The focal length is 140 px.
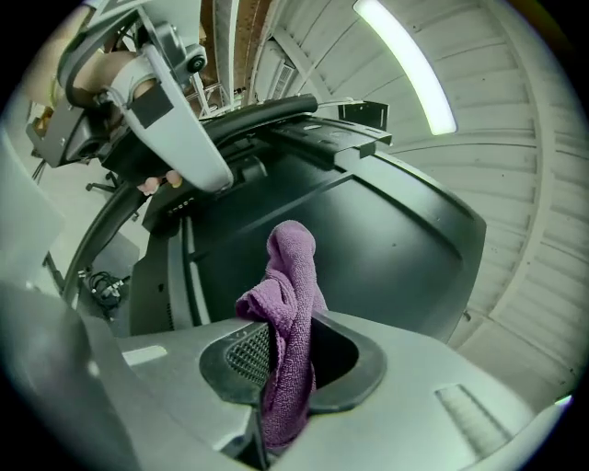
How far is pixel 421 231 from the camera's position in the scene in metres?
0.157

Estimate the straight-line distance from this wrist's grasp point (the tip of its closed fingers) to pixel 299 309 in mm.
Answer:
24

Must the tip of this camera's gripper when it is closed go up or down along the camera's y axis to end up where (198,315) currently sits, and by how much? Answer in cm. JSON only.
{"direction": "down", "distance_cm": 4.2}

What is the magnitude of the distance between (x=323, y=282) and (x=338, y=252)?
1.61 inches

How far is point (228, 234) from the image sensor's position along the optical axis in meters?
0.202

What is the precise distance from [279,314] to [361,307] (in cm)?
8.8

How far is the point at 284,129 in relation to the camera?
0.210 m

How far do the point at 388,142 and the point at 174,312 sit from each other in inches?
14.96

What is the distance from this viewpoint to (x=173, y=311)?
4.88 inches

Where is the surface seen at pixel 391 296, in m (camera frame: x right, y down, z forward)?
(0.100, 0.062, 0.120)

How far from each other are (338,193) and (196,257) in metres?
0.243

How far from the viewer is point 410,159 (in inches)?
43.46

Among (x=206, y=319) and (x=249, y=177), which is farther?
(x=249, y=177)

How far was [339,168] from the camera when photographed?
0.875 feet

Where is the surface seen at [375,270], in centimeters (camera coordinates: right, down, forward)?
(8.8, 3.8, 13.9)

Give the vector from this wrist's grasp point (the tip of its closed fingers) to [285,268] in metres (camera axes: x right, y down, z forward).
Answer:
(0.000, -0.027, 0.004)

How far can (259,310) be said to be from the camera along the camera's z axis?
80 mm

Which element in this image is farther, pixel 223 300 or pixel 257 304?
pixel 223 300

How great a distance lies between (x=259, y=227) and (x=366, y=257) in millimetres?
146

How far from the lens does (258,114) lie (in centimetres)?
21.1

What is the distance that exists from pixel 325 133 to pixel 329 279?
0.196 meters

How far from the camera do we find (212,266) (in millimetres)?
170

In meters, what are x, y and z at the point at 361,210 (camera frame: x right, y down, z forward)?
(0.098, -0.039, 0.192)

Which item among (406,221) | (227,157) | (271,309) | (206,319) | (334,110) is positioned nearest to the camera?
(271,309)

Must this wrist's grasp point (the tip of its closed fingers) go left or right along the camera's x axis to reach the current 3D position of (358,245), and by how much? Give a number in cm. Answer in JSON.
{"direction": "right", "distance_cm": 8.4}

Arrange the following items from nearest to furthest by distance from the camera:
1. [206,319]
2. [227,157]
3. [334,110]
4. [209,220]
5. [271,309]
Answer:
[271,309]
[206,319]
[209,220]
[227,157]
[334,110]

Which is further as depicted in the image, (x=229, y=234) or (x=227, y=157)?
(x=227, y=157)
